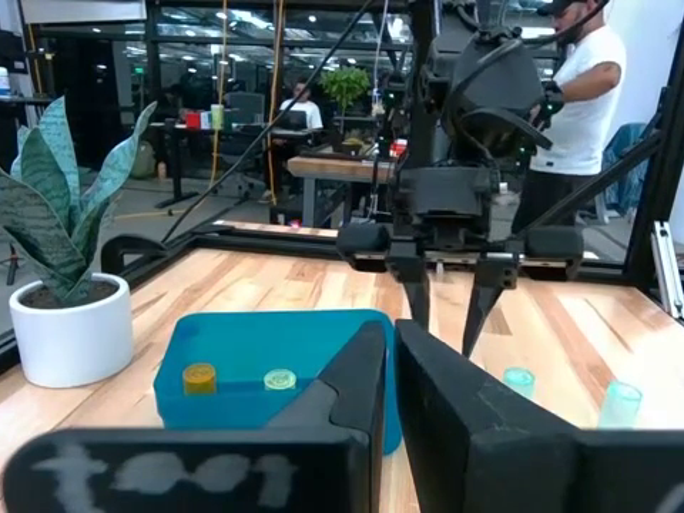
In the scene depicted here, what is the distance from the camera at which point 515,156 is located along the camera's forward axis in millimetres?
350

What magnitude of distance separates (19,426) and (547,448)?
43.2cm

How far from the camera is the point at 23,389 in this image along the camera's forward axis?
1.321 feet

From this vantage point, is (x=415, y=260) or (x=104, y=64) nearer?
(x=415, y=260)

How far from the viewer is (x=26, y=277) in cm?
267.1

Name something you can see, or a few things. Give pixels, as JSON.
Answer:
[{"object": "person", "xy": [582, 86]}]

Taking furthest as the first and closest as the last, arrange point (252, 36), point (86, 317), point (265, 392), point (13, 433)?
point (252, 36) → point (86, 317) → point (13, 433) → point (265, 392)

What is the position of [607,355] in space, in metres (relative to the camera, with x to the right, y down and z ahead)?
(0.299, 0.112, 0.509)

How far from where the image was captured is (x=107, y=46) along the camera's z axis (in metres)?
4.274

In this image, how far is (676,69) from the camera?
633mm

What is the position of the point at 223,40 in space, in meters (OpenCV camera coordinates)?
(-1.061, -1.927, 4.140)

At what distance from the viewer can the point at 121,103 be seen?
438.4 cm

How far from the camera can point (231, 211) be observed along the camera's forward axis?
3644 mm

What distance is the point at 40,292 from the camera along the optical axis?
422 mm

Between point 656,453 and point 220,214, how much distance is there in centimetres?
375.2

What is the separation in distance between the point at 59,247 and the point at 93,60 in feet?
15.695

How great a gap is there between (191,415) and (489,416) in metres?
0.291

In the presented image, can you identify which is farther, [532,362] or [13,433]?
[532,362]
